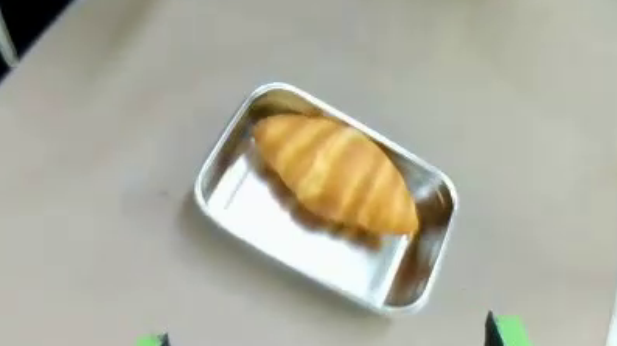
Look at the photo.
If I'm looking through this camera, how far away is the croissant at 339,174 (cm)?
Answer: 41.9 cm, roughly.
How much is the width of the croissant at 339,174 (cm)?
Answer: Maybe 7.1 cm.
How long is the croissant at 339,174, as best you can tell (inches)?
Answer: About 5.2 in.
